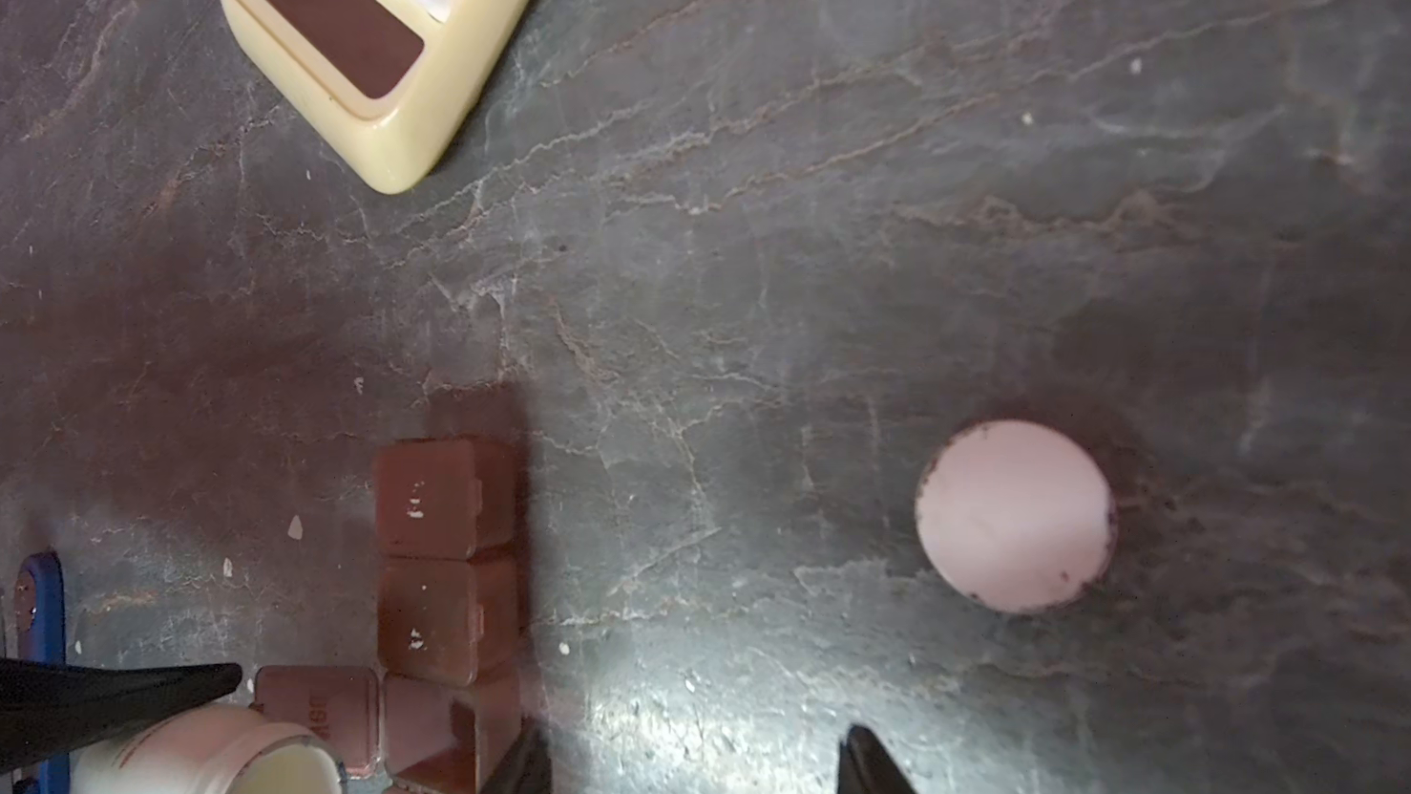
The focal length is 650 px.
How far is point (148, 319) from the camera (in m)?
0.295
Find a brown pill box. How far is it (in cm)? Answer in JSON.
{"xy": [443, 482], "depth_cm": 16.6}
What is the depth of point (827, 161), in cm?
14.4
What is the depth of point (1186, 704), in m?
0.111
